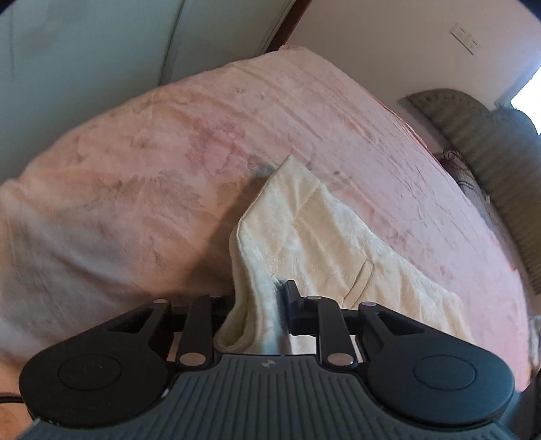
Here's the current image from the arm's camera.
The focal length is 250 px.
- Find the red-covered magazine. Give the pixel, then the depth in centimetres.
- I don't see a red-covered magazine.
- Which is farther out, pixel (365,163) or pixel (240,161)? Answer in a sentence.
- Between pixel (240,161) and pixel (365,163), the one that lies farther from the camera is pixel (365,163).
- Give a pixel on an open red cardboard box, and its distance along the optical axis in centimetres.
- There isn't an open red cardboard box in this view.
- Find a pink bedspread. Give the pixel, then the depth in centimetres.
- (135,176), 16.3 centimetres
